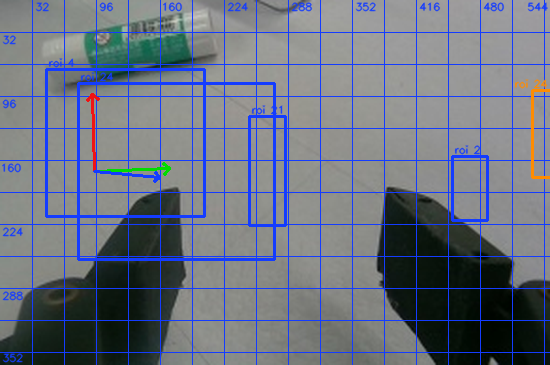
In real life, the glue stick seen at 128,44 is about 0.096 m long.
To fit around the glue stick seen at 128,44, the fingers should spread 0.024 m.
